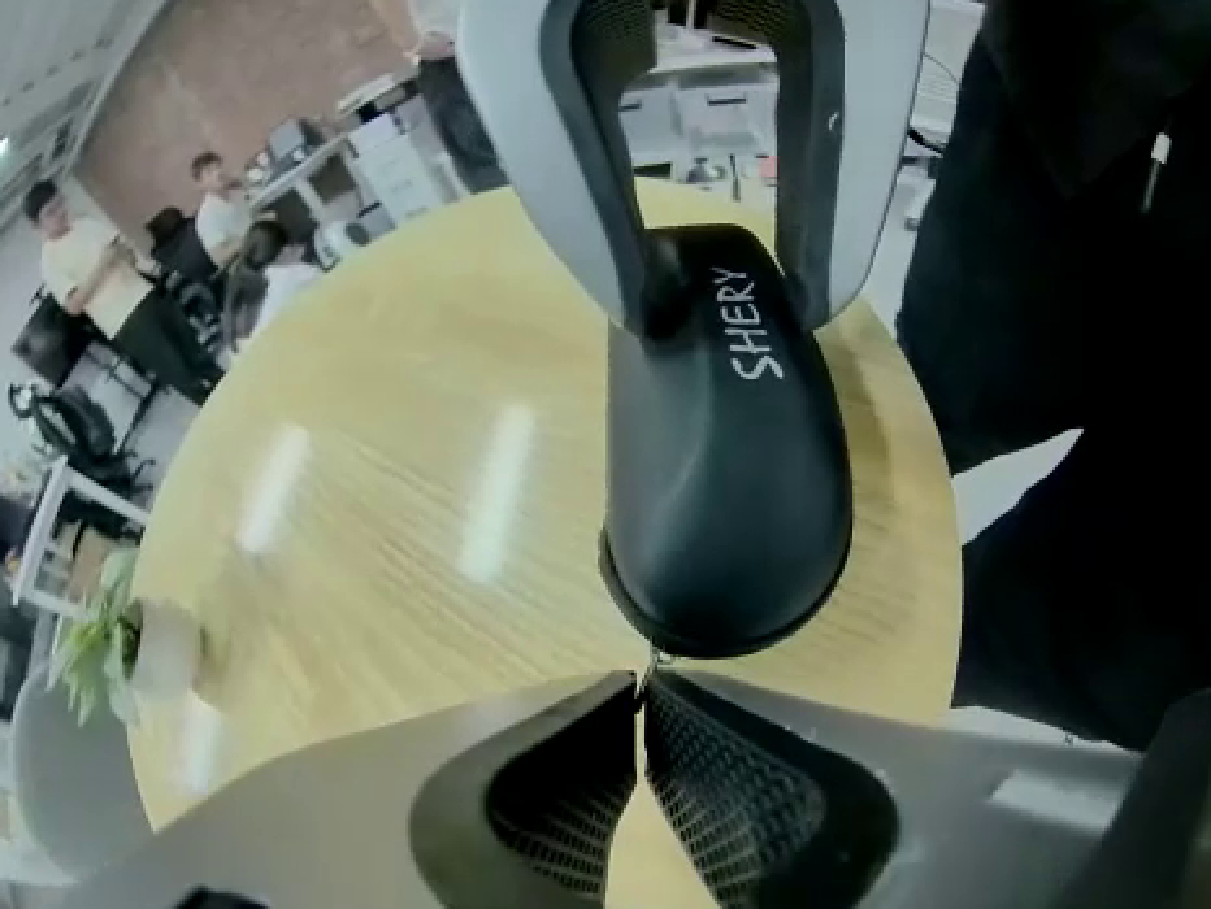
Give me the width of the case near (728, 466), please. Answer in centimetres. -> 6.6
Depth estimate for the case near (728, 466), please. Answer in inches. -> 3.6
